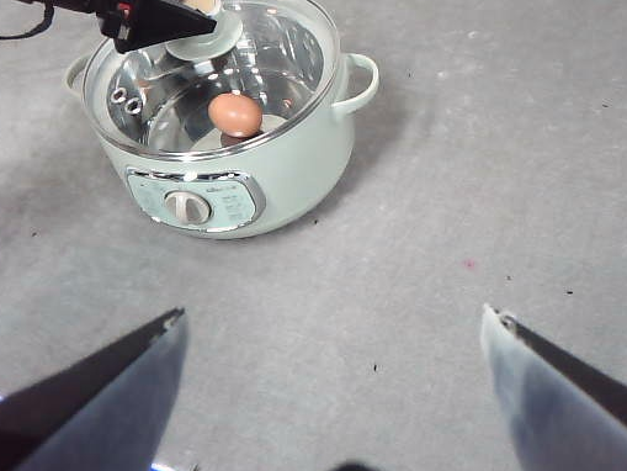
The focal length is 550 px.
Question: 130 cm: is the bench at [532, 168] farther than that from the camera? Answer yes or no.
Answer: no

Question: Could you work out the distance between pixel [402, 8] and the bench at [532, 168]? Roughly is fine.
Answer: 31 cm

Question: How far does pixel [340, 85] lie from the point of view of this shot? Roughly is fine.
Answer: 49 cm

Question: am i right that pixel [101, 406] is further from camera than pixel [566, 228]
Answer yes or no.
Answer: no

Question: Kindly provide the distance between pixel [219, 78] and pixel [566, 228]. Roughly is fine.
Answer: 38 cm

Question: Let me know how far beyond pixel [76, 68] pixel [402, 8] sits along the viewing direction. Roughly is fine.
Answer: 17 cm

